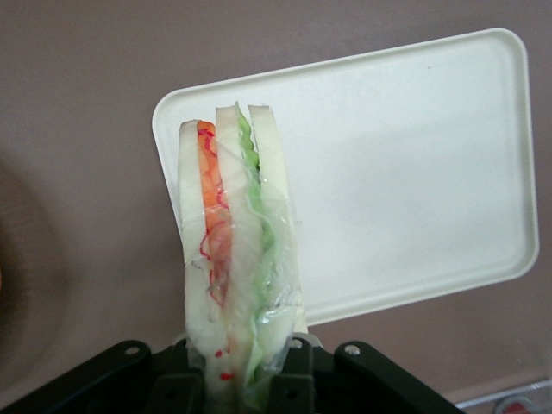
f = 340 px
How far away does the point at [130, 216] sit from the point where this was shot? -> ~34.2 cm
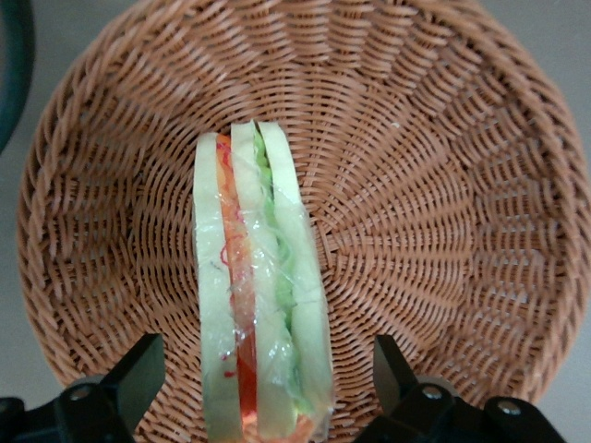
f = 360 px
How far away does the point at [95, 102] sit from the point where this was shot? -> ~17.7 cm
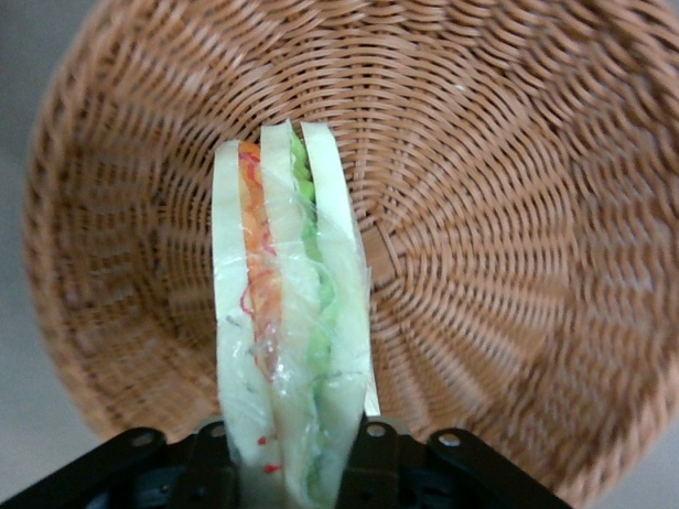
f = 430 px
How far away does the sandwich at [287, 354] sit from the point where this was shot? -> ~11.2 cm
